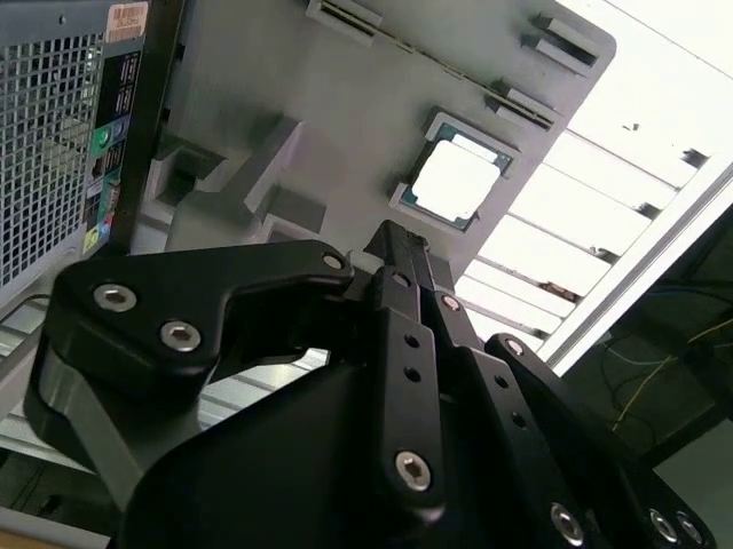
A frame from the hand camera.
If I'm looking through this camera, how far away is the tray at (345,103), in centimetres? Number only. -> 27
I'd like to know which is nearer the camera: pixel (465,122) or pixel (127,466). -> pixel (127,466)
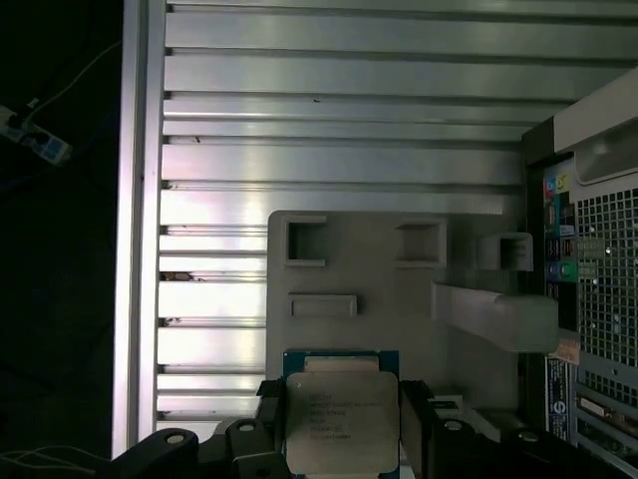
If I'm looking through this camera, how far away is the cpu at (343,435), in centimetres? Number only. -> 14
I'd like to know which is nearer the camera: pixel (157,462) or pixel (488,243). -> pixel (157,462)
